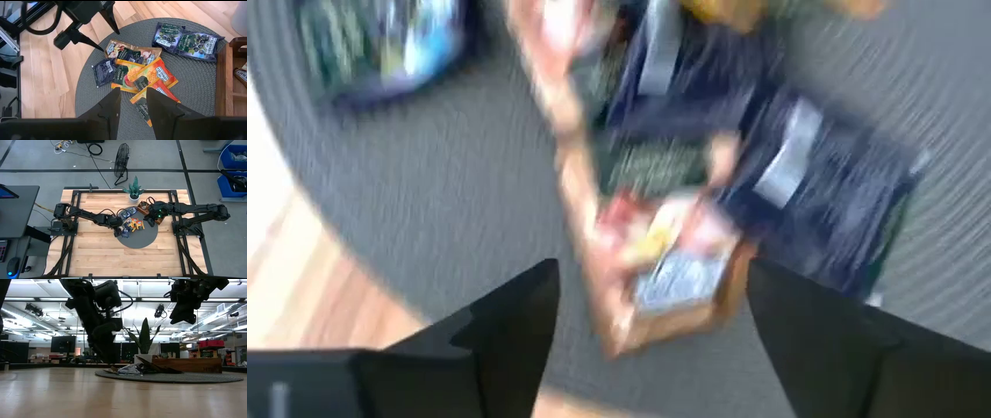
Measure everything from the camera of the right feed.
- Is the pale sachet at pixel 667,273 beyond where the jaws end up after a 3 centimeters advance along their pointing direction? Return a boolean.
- false
